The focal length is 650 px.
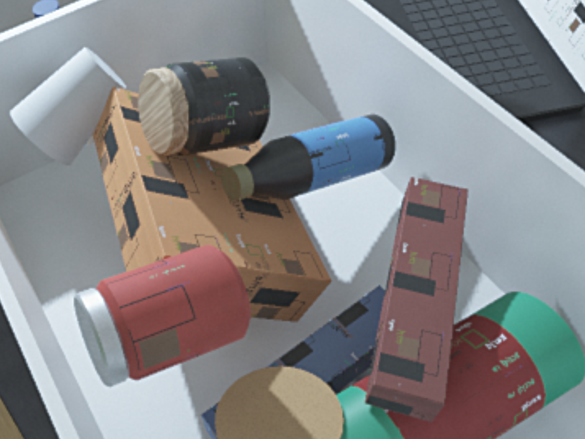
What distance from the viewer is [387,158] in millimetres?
633

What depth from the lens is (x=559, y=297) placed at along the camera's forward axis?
0.557m

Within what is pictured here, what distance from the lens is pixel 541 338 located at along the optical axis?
19.58 inches

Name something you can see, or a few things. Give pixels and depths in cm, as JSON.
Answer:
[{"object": "cup", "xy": [68, 107], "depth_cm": 59.4}, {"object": "jar", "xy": [163, 315], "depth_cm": 40.0}, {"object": "coaster", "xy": [279, 421], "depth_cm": 45.3}]

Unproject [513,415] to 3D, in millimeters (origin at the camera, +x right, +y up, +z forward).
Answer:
(160, -144, 486)

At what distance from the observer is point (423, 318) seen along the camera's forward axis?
474 mm

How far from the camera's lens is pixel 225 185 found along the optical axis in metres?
0.565

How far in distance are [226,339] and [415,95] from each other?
11.71 inches

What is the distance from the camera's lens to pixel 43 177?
72.4 cm

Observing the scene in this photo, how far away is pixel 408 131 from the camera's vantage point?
637 millimetres

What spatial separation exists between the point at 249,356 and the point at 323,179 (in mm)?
173

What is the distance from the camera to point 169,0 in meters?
0.694

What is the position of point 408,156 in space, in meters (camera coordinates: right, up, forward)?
(0.112, 0.060, 0.656)
